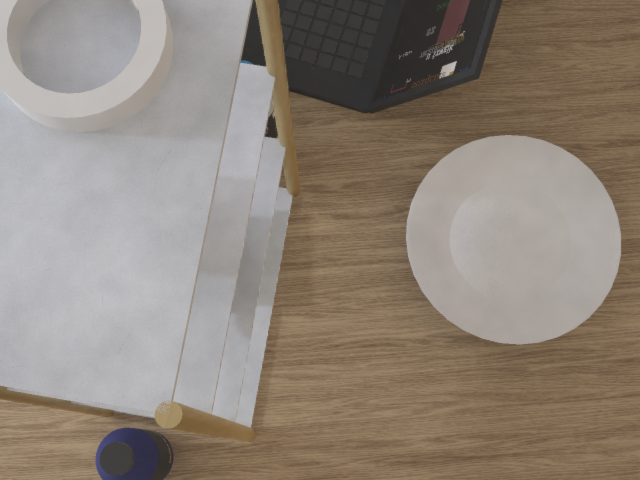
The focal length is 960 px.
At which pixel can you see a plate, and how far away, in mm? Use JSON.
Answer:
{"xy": [513, 239], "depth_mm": 1071}

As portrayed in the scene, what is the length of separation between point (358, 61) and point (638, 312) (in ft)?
1.390

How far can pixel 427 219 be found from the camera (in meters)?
1.066

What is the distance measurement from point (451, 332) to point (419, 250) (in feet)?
0.317

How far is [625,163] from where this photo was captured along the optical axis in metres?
1.093

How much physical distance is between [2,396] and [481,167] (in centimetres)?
60.0

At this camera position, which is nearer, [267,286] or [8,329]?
[8,329]

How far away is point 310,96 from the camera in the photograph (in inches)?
43.68

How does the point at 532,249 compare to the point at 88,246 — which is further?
the point at 532,249

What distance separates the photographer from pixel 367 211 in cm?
108.4

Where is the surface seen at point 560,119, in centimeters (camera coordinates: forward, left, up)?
(110.5, -27.8, 13.9)

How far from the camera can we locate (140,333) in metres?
0.525

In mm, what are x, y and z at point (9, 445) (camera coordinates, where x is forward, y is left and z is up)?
(1031, 335, -221)

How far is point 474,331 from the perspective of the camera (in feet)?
3.377

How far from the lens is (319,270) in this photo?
106.9cm

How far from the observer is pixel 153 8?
1.777 ft

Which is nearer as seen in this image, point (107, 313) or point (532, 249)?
point (107, 313)

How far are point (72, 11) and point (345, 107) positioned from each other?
0.568 metres
